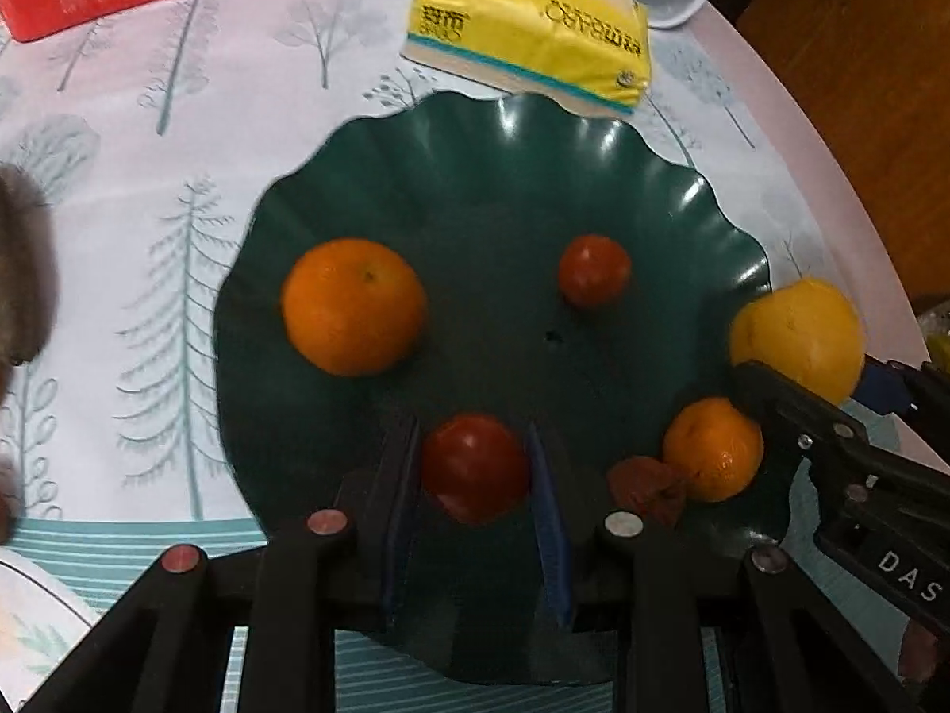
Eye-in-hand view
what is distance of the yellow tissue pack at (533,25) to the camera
21.6 centimeters
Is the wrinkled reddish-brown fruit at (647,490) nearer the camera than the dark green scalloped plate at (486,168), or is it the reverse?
the wrinkled reddish-brown fruit
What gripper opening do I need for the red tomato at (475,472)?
2.5 centimeters
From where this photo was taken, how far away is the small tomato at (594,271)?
17.7 centimeters
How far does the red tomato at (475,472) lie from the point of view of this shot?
10.4 centimeters
